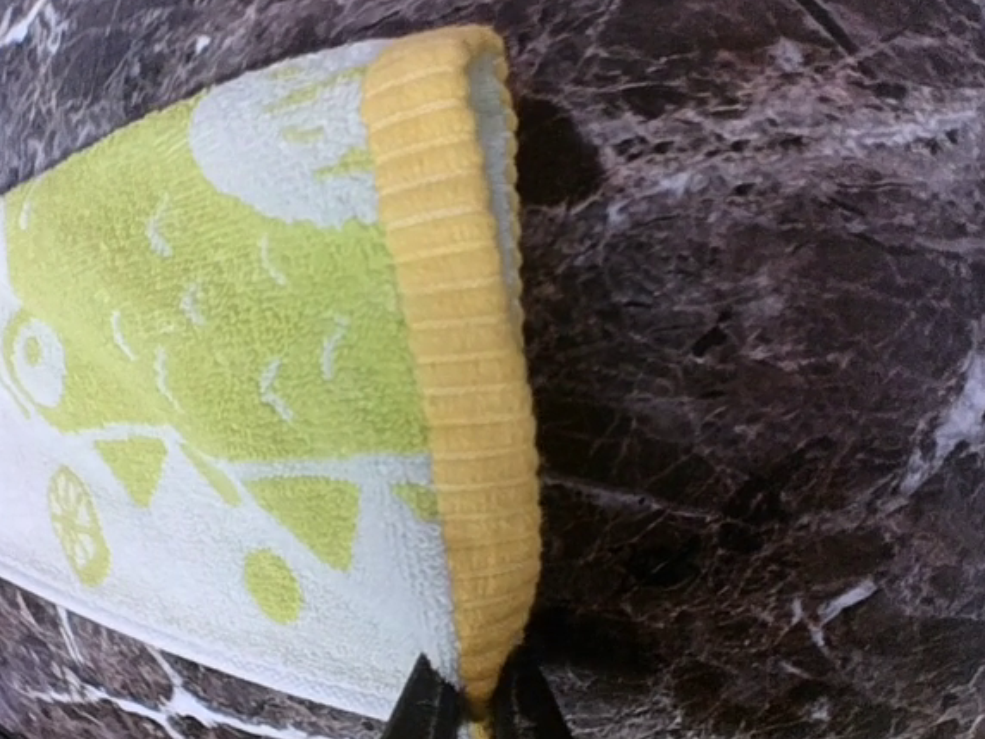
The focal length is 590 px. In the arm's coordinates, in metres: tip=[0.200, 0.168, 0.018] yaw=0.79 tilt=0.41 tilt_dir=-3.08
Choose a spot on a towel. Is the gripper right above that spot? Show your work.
Towel: pixel (238, 426)
Spot straight below the gripper: (494, 635)
Offset right in the image ≈ -0.049 m
Offset up in the image ≈ 0.038 m
Image right, in the arm's axes = (cos(yaw), sin(yaw)) = (cos(0.79), sin(0.79)) = (0.704, 0.710)
Image up, in the arm's axes = (-sin(yaw), cos(yaw)) = (-0.710, 0.704)
Move = offset right * image right + offset up * image up = -0.049 * (0.704, 0.710) + 0.038 * (-0.710, 0.704) = (-0.061, -0.008) m
Goal = tip + move = (0.200, 0.168) + (-0.061, -0.008) = (0.139, 0.160) m
Distance to move = sqrt((-0.061)^2 + (-0.008)^2) = 0.062 m
Lined up (within 0.02 m)? 0.062 >= 0.02, so no
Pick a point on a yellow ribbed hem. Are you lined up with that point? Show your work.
Yellow ribbed hem: pixel (438, 104)
Spot straight below the gripper: (494, 635)
Offset right in the image ≈ -0.001 m
Offset up in the image ≈ 0.089 m
Image right, in the arm's axes = (cos(yaw), sin(yaw)) = (cos(0.79), sin(0.79)) = (0.704, 0.710)
Image up, in the arm's axes = (-sin(yaw), cos(yaw)) = (-0.710, 0.704)
Move = offset right * image right + offset up * image up = -0.001 * (0.704, 0.710) + 0.089 * (-0.710, 0.704) = (-0.064, 0.062) m
Goal = tip + move = (0.200, 0.168) + (-0.064, 0.062) = (0.136, 0.230) m
Distance to move = sqrt((-0.064)^2 + 0.062^2) = 0.089 m
Lined up (within 0.02 m)? 0.089 >= 0.02, so no
